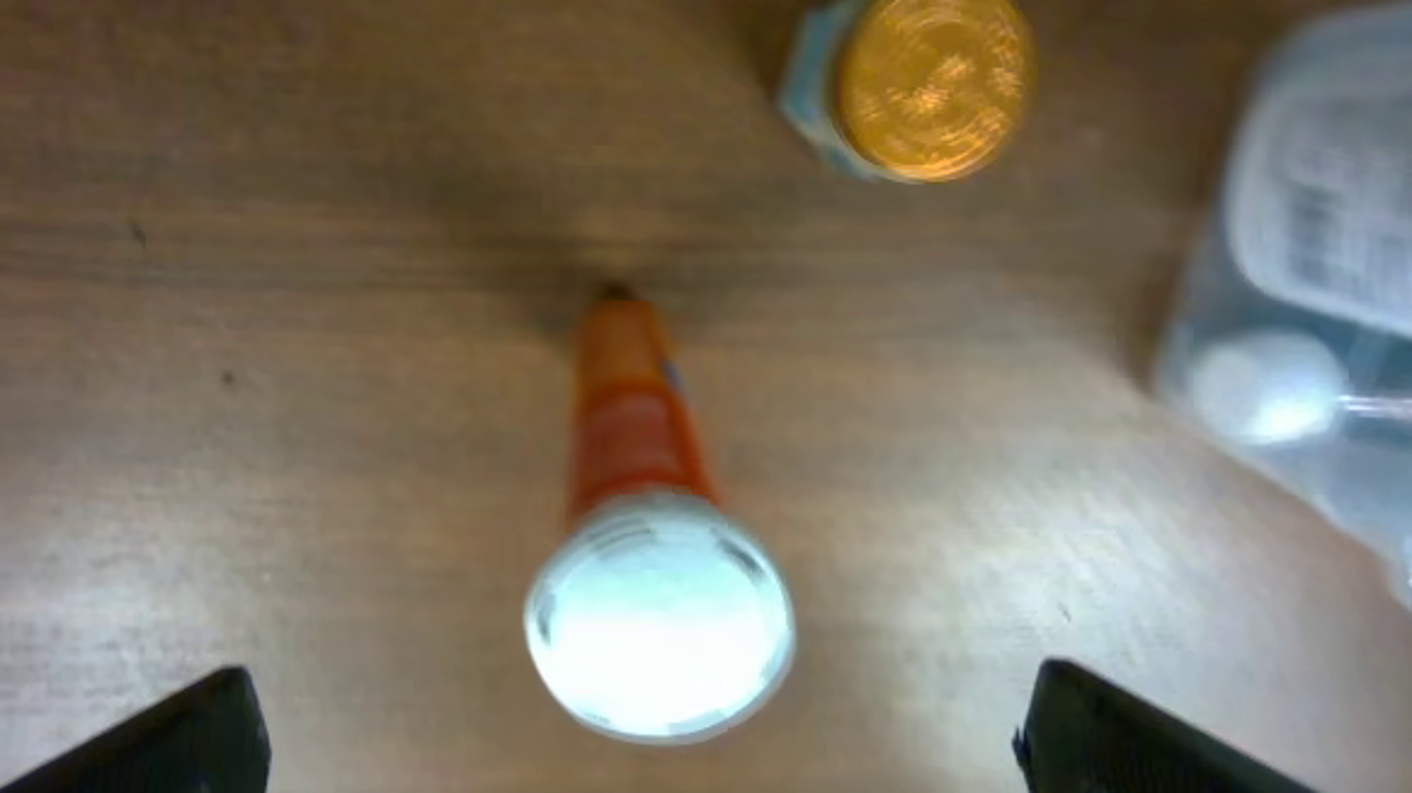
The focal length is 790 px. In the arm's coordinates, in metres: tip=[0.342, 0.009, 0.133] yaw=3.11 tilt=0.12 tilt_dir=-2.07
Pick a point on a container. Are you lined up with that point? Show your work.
Container: pixel (658, 600)
Going straight down, the gripper lands at: (642, 678)
Error right in the picture ~ 0.003 m
Error up in the picture ~ 0.011 m
Picture right, in the arm's axes = (cos(yaw), sin(yaw)) = (cos(3.11), sin(3.11)) = (-1.000, 0.032)
Picture up, in the arm's axes = (-sin(yaw), cos(yaw)) = (-0.032, -1.000)
Move = error right * picture right + error up * picture up = 0.003 * (-1.000, 0.032) + 0.011 * (-0.032, -1.000) = (-0.003, -0.011) m
Target = tip + move = (0.342, 0.009) + (-0.003, -0.011) = (0.339, -0.002) m
Length of the move = sqrt((-0.003)**2 + (-0.011)**2) = 0.011 m
Lined up (within 0.02 m)? 0.011 < 0.02, so yes
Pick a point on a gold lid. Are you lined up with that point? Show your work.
Gold lid: pixel (932, 76)
Going straight down, the gripper lands at: (642, 678)
Error right in the picture ~ 0.063 m
Error up in the picture ~ 0.078 m
Picture right, in the arm's axes = (cos(yaw), sin(yaw)) = (cos(3.11), sin(3.11)) = (-1.000, 0.032)
Picture up, in the arm's axes = (-sin(yaw), cos(yaw)) = (-0.032, -1.000)
Move = error right * picture right + error up * picture up = 0.063 * (-1.000, 0.032) + 0.078 * (-0.032, -1.000) = (-0.065, -0.076) m
Target = tip + move = (0.342, 0.009) + (-0.065, -0.076) = (0.277, -0.067) m
Length of the move = sqrt((-0.065)**2 + (-0.076)**2) = 0.100 m
Lined up (within 0.02 m)? 0.100 >= 0.02, so no
